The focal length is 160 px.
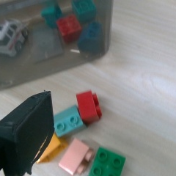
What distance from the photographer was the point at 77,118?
18.2cm

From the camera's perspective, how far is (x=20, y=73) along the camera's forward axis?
0.253m

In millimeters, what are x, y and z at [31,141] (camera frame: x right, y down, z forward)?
(-25, 23, 73)

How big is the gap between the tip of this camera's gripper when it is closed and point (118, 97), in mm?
108

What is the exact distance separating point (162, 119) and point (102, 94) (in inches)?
3.34

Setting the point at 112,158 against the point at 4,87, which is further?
the point at 4,87

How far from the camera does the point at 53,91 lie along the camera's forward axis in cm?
23.7

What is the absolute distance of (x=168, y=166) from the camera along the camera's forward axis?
173 mm

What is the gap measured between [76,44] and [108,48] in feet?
0.186

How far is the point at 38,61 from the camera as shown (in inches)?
10.15

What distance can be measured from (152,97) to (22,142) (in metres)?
0.181

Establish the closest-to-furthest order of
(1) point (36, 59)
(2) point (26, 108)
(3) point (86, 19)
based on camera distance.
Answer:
(2) point (26, 108) < (3) point (86, 19) < (1) point (36, 59)

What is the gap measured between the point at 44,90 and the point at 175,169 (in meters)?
0.197

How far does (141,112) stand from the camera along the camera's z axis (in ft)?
0.665

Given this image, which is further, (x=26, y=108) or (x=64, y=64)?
(x=64, y=64)

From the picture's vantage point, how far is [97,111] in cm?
18.8

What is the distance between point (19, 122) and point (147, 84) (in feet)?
0.615

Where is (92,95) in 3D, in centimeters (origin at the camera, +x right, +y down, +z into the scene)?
(0.6, 0.8, 19.5)

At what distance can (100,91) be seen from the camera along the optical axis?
0.736ft

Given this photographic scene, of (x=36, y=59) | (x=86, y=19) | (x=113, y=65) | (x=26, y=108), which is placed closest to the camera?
(x=26, y=108)

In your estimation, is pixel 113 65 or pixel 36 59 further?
pixel 36 59

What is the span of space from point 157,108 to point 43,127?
163mm

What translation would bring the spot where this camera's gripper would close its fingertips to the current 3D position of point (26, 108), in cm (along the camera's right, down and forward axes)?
(-4.9, 0.3, -3.5)

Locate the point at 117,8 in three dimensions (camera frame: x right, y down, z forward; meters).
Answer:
(0.054, -0.143, 0.281)

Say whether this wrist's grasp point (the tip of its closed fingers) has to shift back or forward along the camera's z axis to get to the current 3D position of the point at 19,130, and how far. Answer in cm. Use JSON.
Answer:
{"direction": "back", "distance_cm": 4.6}

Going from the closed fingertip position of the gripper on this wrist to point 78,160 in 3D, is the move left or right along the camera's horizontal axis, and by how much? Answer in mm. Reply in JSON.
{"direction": "left", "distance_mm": 31}

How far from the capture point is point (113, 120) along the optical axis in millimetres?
206
